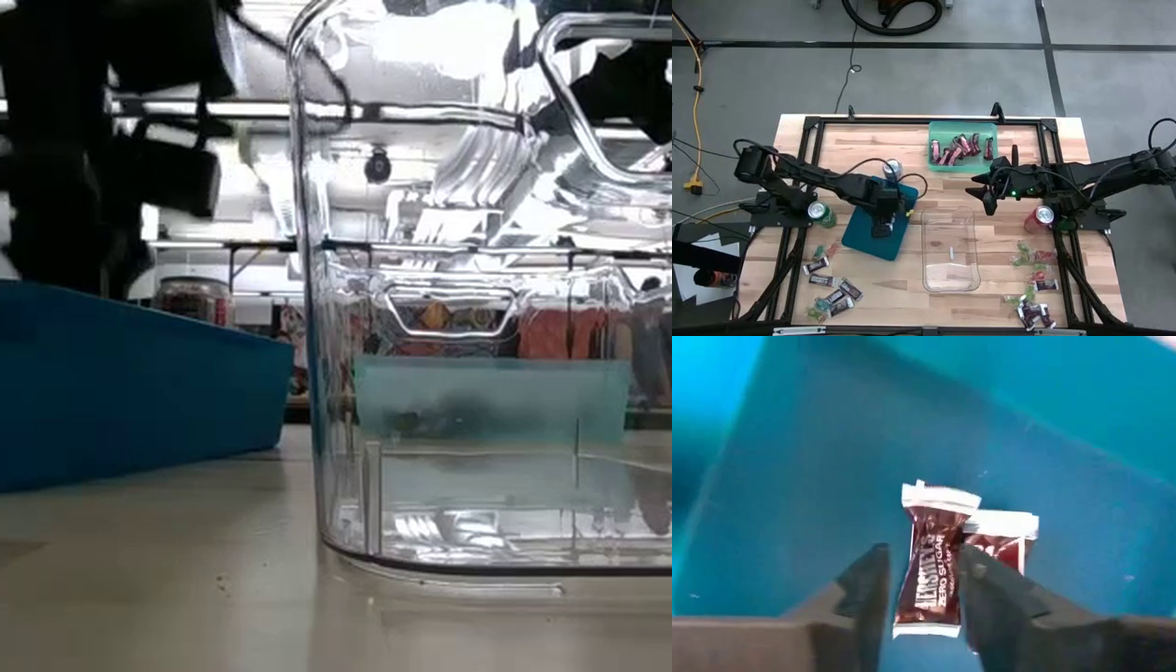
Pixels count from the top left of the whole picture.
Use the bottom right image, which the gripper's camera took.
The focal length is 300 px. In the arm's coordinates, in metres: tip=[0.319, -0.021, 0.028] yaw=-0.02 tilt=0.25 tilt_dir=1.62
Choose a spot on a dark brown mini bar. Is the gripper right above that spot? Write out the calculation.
Dark brown mini bar: pixel (928, 565)
Where the gripper would land: (925, 551)
Error right in the image ~ 0.001 m
Error up in the image ~ -0.005 m
Image right, in the arm's axes = (cos(yaw), sin(yaw)) = (cos(-0.02), sin(-0.02)) = (1.000, -0.020)
Image up, in the arm's axes = (-sin(yaw), cos(yaw)) = (0.020, 1.000)
Move = error right * image right + error up * image up = 0.001 * (1.000, -0.020) + (-0.005) * (0.020, 1.000) = (0.001, -0.005) m
Goal = tip + move = (0.319, -0.021) + (0.001, -0.005) = (0.320, -0.026) m
Length of the move = sqrt(0.001**2 + (-0.005)**2) = 0.005 m
Lined up (within 0.02 m)? 0.005 < 0.02, so yes
